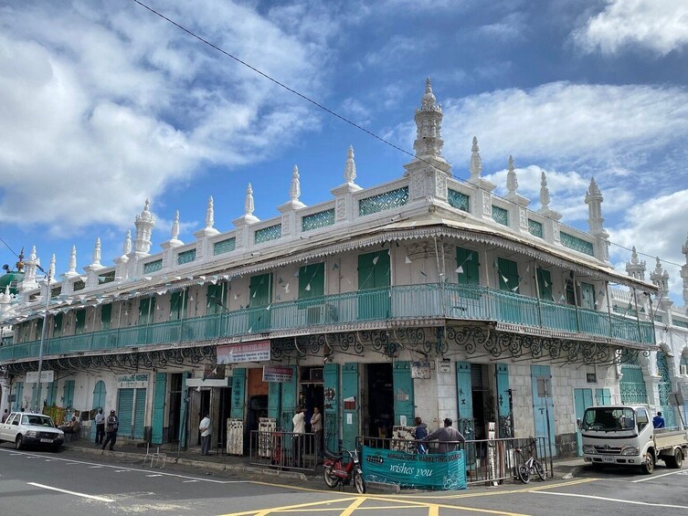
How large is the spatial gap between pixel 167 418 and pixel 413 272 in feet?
41.5

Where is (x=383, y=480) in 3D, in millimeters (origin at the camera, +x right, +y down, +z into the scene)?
(856, 4852, 12512)

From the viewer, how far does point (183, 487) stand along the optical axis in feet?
40.6

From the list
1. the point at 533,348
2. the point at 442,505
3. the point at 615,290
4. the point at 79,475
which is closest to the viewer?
the point at 442,505

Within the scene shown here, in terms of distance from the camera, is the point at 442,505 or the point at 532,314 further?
the point at 532,314

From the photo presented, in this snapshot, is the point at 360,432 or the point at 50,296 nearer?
the point at 360,432

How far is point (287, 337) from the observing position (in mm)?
16617

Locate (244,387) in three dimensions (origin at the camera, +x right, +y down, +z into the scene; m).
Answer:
(-3.38, 4.41, 19.56)

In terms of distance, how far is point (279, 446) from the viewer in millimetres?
15548

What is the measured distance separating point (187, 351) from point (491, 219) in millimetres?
11820

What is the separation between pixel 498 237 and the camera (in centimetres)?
1482

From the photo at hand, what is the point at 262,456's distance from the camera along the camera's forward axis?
54.9 feet

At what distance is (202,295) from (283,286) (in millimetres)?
4866

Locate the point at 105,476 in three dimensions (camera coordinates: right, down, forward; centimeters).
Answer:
(-585, 536, 1415)

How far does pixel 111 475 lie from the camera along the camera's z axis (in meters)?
14.4

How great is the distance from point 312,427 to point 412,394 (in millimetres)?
3379

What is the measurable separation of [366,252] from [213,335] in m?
6.36

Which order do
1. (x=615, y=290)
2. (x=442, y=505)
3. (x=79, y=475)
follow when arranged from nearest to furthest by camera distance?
(x=442, y=505)
(x=79, y=475)
(x=615, y=290)

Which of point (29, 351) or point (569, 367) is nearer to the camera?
point (569, 367)

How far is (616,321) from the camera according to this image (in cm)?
1975

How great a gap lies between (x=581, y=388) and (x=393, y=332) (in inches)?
360

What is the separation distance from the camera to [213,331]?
19537 millimetres

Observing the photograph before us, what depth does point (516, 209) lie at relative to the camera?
19456 mm
